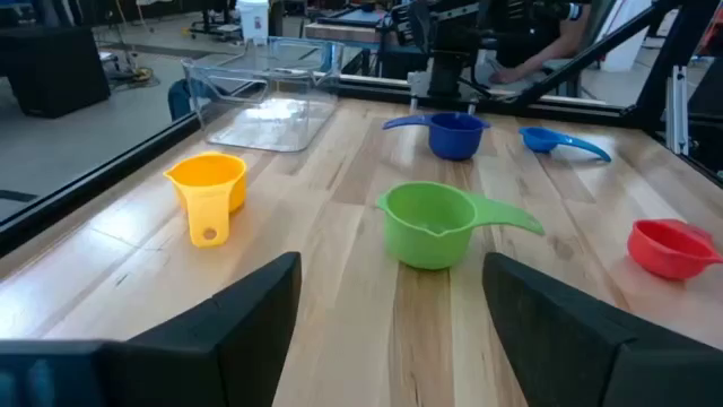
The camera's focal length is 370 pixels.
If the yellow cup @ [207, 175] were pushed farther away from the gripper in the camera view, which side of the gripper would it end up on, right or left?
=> left
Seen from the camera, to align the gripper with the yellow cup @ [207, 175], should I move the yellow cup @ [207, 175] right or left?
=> right
